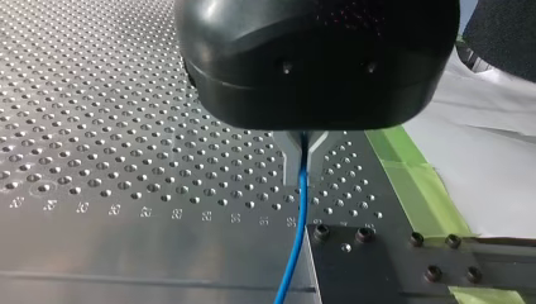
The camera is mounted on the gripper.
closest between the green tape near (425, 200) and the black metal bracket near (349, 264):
The black metal bracket.
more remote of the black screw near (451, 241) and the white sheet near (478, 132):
The white sheet.
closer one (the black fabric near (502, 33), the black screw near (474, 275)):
The black screw.
